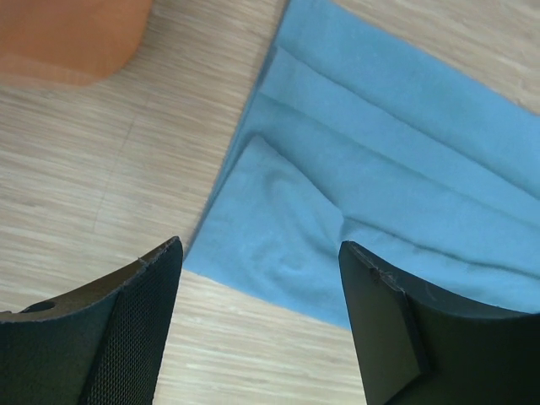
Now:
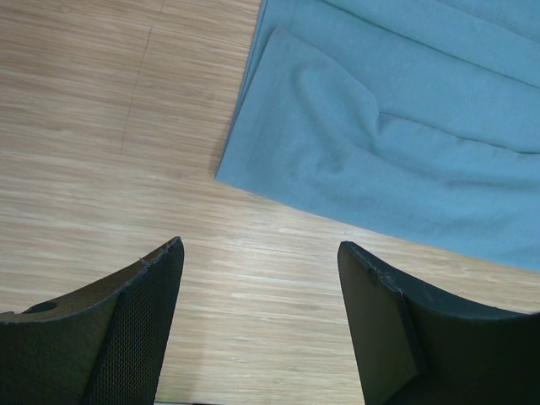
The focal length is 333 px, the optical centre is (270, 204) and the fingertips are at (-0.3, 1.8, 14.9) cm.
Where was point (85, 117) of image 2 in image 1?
[60, 196]
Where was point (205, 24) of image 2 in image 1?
[187, 121]
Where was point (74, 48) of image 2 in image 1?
[55, 132]
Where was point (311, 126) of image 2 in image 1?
[278, 226]
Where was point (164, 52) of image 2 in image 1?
[143, 144]
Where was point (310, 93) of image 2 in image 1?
[279, 196]
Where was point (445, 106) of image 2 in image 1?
[408, 217]
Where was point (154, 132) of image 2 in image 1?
[126, 216]
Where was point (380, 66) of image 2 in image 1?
[350, 176]
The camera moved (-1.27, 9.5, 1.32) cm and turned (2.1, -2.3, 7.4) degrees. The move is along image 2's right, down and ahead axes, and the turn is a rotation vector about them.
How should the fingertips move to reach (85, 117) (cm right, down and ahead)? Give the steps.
Same point in image 1: (60, 196)
Lens distortion: small
With the camera's turn undone = (60, 196) rotated by (-2.1, 2.3, -7.4) degrees = (79, 234)
Shift in y = 234 − 117 = 117 px
Pixels from centre = 234 − 204 = 30 px
Depth = (focal length × move down − pixels from centre × move ahead) ÷ shift = (333 × 9.5 − 30 × 1.32) ÷ 117 = (3163.5 − 39.6) ÷ 117 = 3123.9 ÷ 117 = 26.7 cm
Right of the camera ≈ -15.1 cm
Down from the camera ≈ -7.0 cm
From the fingertips = (right, down, depth) − fingertips = (-15.1, -7.0, 26.7) − (-0.3, 1.8, 14.9) = (-14.8, -8.8, 11.8) cm
Is that point where the fingertips would close? no
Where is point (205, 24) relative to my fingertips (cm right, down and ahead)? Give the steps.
Same point in image 1: (187, 121)
Lens distortion: small
With the camera's turn undone = (187, 121) rotated by (-2.1, 2.3, -7.4) degrees = (193, 145)
Shift in y = 145 − 24 = 121 px
Pixels from centre = 145 − 204 = -59 px
Depth = (focal length × move down − pixels from centre × move ahead) ÷ shift = (333 × 9.5 − (-59) × 1.32) ÷ 121 = (3163.5 − (-77.88)) ÷ 121 = 3241.38 ÷ 121 = 26.8 cm
Right of the camera ≈ -5.3 cm
Down from the camera ≈ -14.7 cm
From the fingertips = (right, down, depth) − fingertips = (-5.3, -14.7, 26.8) − (-0.3, 1.8, 14.9) = (-5.0, -16.5, 11.9) cm
Is that point where the fingertips would close? no
